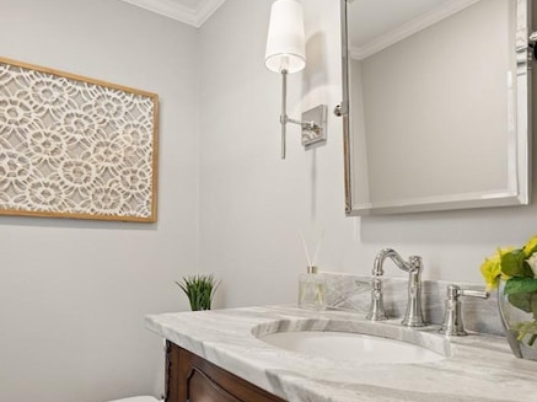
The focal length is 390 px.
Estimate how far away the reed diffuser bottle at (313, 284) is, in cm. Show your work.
Opposite edges: (311, 264), (311, 309)
Physical span ≈ 13.5 cm
Apparent span = 309 − 264 = 45 px
Distance from the camera = focal length × physical span ÷ apparent span = 390 × 13.5 ÷ 45 = 117.0 cm
